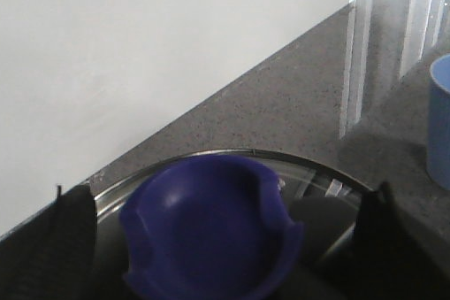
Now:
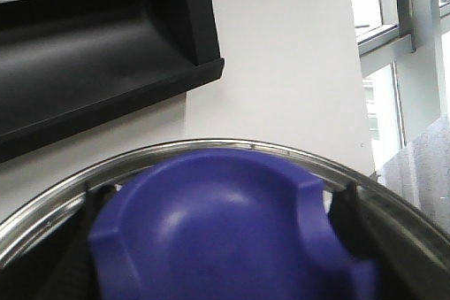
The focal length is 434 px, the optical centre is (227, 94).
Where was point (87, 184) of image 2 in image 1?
on the gripper
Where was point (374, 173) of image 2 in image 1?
[348, 5]
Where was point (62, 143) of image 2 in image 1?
out of view
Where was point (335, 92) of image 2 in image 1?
out of view
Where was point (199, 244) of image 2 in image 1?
moved
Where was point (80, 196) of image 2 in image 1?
on the gripper
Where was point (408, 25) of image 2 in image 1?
out of view
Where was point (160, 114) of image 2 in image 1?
out of view
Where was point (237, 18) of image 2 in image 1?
out of view
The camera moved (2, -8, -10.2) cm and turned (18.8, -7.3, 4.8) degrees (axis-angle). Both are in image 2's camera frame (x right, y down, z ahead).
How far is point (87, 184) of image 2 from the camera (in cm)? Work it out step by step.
Match in image 1: it moves with the camera, so can't triangulate
Estimated depth ≈ 16.2 cm
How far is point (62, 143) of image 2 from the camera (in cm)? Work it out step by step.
Match in image 1: out of view, so can't triangulate
Estimated depth ≈ 41.0 cm
